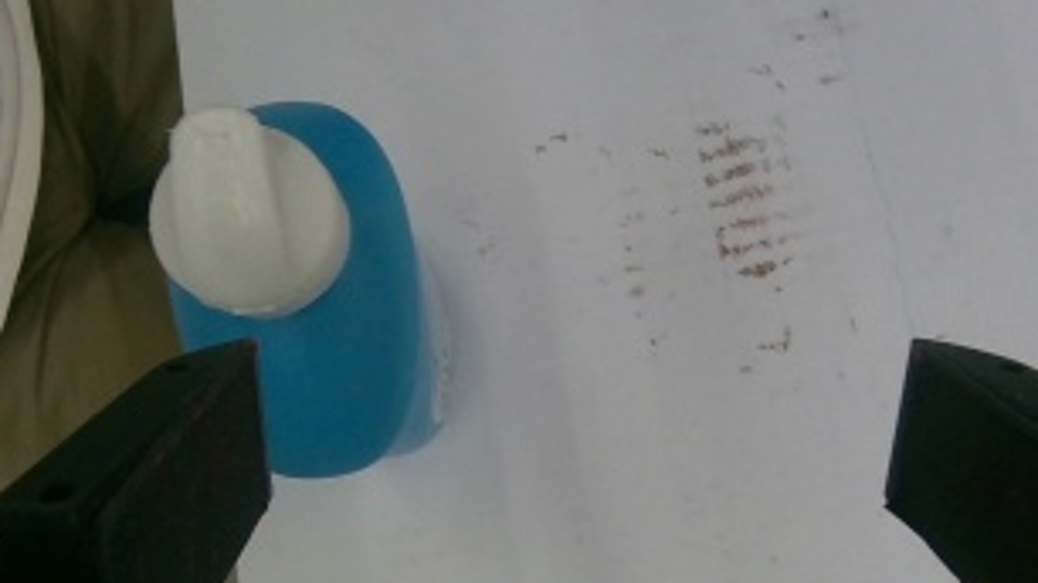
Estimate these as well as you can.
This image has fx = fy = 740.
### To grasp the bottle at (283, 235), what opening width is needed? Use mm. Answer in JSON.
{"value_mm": 50}

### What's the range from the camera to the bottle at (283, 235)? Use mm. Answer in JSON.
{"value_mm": 126}

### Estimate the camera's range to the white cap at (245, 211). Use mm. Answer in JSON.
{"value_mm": 123}

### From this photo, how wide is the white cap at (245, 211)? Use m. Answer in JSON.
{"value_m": 0.03}

